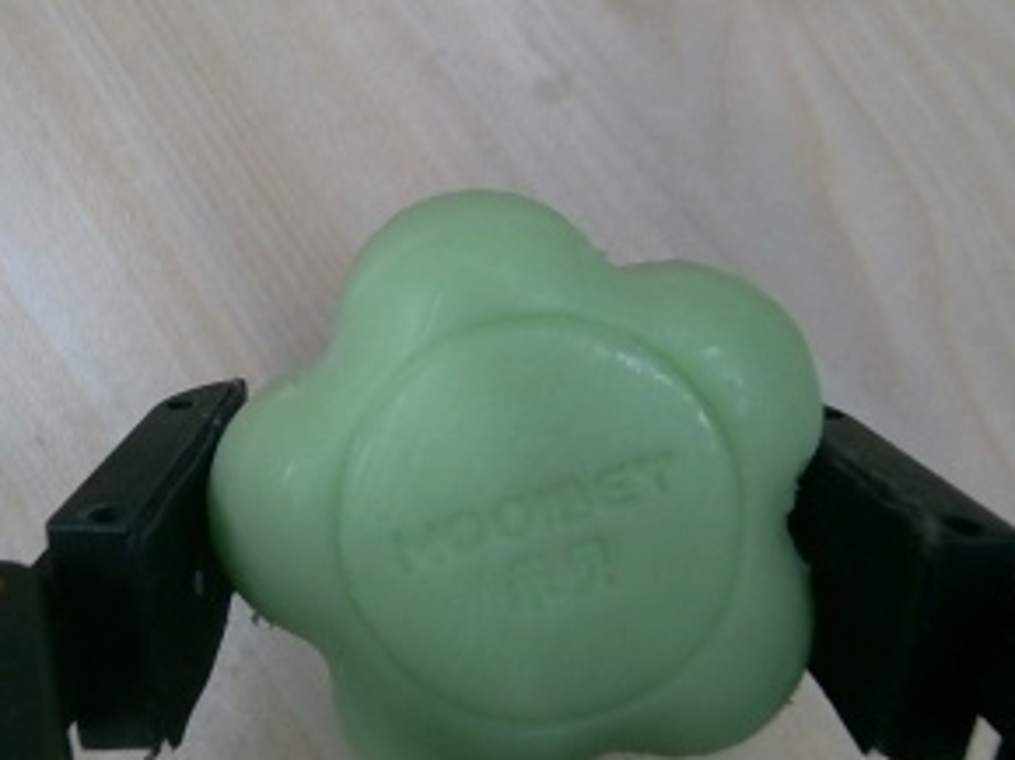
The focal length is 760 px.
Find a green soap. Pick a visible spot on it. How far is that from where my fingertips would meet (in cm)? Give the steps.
Where the fingertips would meet: pixel (475, 418), depth ≈ 11.2 cm
Green soap: pixel (502, 488), depth ≈ 6.7 cm
Ahead = object depth − fingertip depth = 6.7 − 11.2 = -4.5 cm
Right of the fingertips ≈ -0.1 cm
Down from the fingertips ≈ 0.4 cm
Total distance = √(ahead² + right² + down²) = √((-4.5)² + (-0.1)² + 0.4²) = 4.5 cm
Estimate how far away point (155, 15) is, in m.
0.147
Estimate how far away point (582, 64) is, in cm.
15.0
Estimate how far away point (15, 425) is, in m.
0.143
